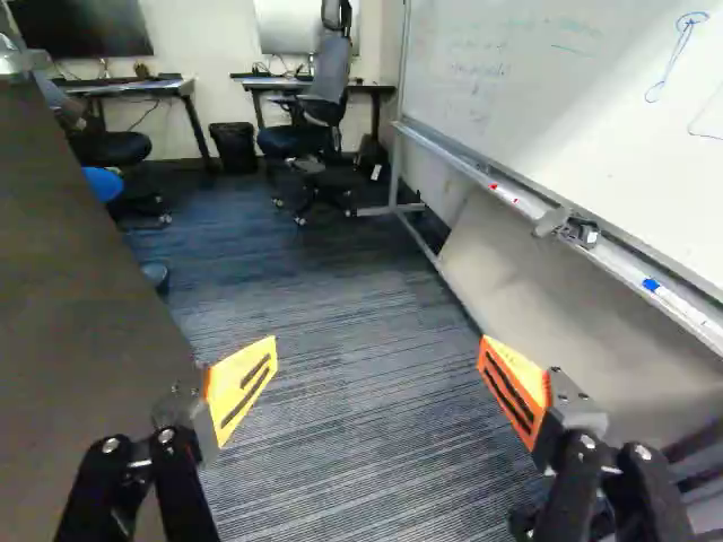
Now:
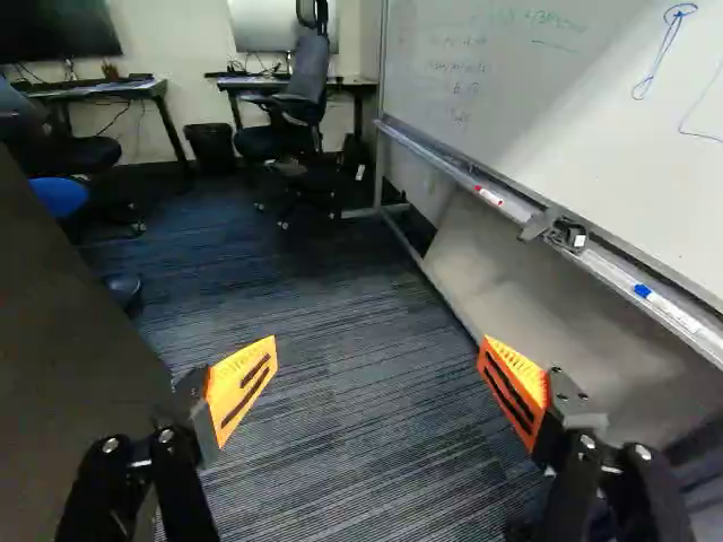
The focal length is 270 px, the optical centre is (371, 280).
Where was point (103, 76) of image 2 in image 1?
[134, 74]
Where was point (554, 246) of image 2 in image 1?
[566, 242]
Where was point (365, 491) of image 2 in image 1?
[373, 473]
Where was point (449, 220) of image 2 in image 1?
[463, 220]
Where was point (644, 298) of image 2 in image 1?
[652, 292]
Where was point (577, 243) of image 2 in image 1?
[590, 239]
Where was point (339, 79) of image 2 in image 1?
[359, 81]
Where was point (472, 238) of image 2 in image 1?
[486, 237]
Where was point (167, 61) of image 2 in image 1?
[195, 62]
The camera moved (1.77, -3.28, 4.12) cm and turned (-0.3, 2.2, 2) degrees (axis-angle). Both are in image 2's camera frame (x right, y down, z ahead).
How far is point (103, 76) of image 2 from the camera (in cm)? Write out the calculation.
Match in image 1: (134, 74)
Lens distortion: too large to triangulate
Depth by eye: about 204.8 cm
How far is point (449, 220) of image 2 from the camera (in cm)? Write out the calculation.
Match in image 1: (463, 220)
Lens distortion: small
With the camera's turn undone = (463, 220) rotated by (0.3, -2.2, -2) degrees = (450, 216)
Shift in y = 216 - 220 = -4 px, too small to triangulate
Depth by eye: about 141.7 cm
